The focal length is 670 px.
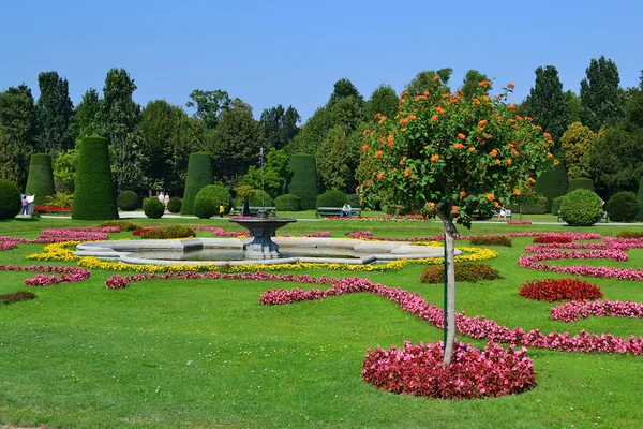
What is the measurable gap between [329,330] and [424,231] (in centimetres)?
1879

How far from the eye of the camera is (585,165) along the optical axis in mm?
52750

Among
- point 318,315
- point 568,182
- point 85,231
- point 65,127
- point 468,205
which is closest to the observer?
point 468,205

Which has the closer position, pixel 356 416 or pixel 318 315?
pixel 356 416

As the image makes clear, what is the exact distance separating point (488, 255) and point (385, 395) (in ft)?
40.4

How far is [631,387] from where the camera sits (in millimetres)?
5992

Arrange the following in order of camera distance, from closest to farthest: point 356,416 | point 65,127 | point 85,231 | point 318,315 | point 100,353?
point 356,416 → point 100,353 → point 318,315 → point 85,231 → point 65,127

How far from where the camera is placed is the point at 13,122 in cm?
6500

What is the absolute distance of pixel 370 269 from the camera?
15.3 meters

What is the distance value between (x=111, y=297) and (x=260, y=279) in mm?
3248

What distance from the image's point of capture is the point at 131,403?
18.7ft

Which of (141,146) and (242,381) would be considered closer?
(242,381)

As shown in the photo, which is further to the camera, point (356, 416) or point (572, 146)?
point (572, 146)

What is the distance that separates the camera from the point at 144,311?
35.6 feet

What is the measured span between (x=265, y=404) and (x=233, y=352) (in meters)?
1.91

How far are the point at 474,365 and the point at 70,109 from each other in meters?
74.9

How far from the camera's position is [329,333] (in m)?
9.16

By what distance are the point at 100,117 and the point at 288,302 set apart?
52.1 metres

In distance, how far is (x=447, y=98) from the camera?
632cm

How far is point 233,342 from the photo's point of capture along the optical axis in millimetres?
7973

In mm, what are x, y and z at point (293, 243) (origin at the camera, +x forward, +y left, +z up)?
(21406, 912, -946)

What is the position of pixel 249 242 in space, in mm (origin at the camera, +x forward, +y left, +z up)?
(19422, 2107, -827)

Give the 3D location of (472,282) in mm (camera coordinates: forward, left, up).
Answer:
(13258, -2994, -1353)
